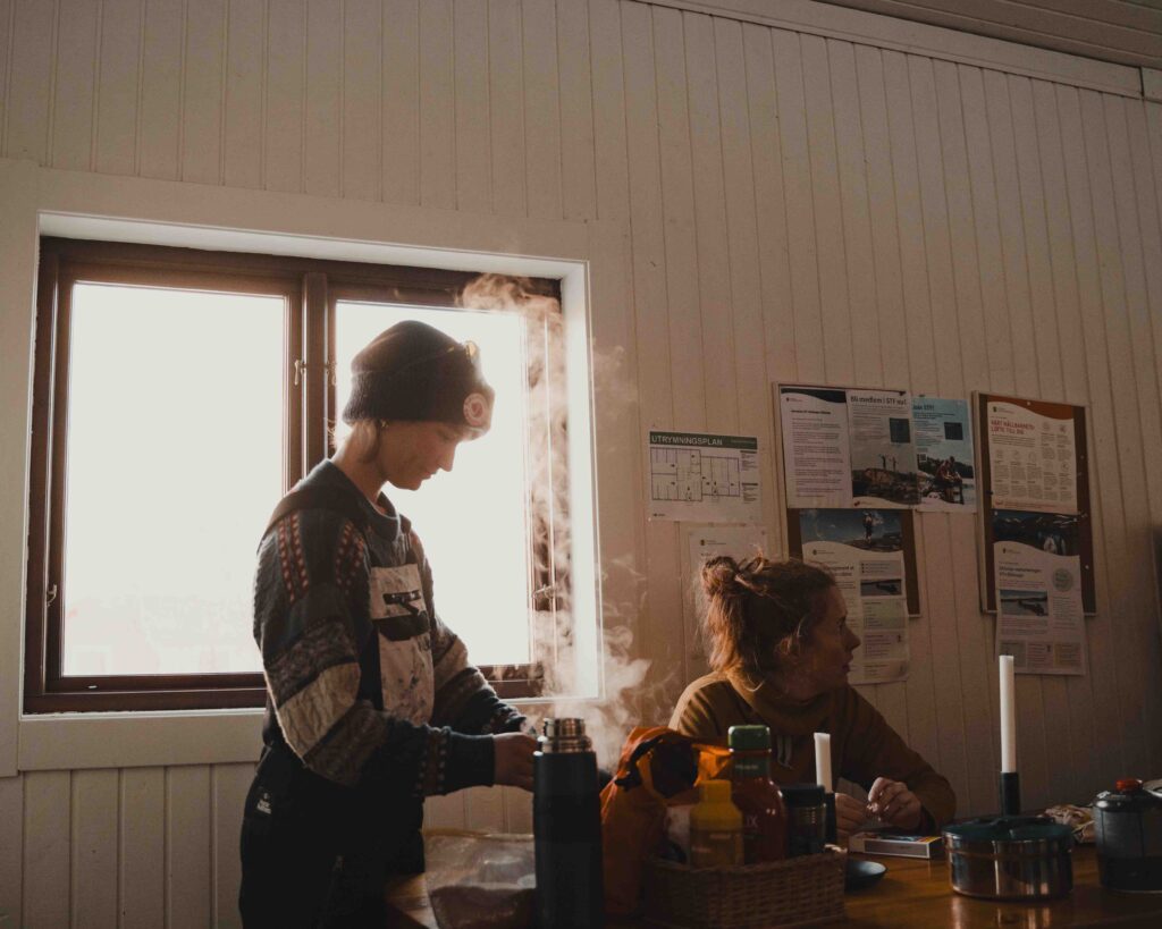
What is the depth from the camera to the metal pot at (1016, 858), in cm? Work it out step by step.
Opposite edges: (945, 856), (1072, 856)
Real size parallel to the image plane ≈ 17.1 cm
Size in the image = 1072 - 945 = 127 px
Focal length ≈ 1200 px
Distance from the camera = focal length * real size / size in the image = 1200 * 17.1 / 127 = 161.6 cm
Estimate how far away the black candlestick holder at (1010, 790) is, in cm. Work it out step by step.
Opposite edges: (1009, 771), (1011, 815)
Real size parallel to the image plane ≈ 6.8 cm
Size in the image = sqrt((1011 - 1009)^2 + (815 - 771)^2) = 44 px
Distance from the camera = focal length * real size / size in the image = 1200 * 6.8 / 44 = 185.5 cm
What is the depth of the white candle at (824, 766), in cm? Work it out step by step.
Opposite edges: (823, 732), (826, 792)
Real size parallel to the image plane ≈ 9.5 cm
Size in the image = sqrt((826 - 823)^2 + (792 - 732)^2) = 60 px
Distance from the camera = focal length * real size / size in the image = 1200 * 9.5 / 60 = 190.0 cm
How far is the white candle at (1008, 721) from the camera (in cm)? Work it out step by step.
Opposite edges: (1006, 654), (1009, 773)
Real size parallel to the image plane ≈ 18.1 cm
Size in the image = sqrt((1009 - 1006)^2 + (773 - 654)^2) = 119 px
Distance from the camera = focal length * real size / size in the image = 1200 * 18.1 / 119 = 182.5 cm
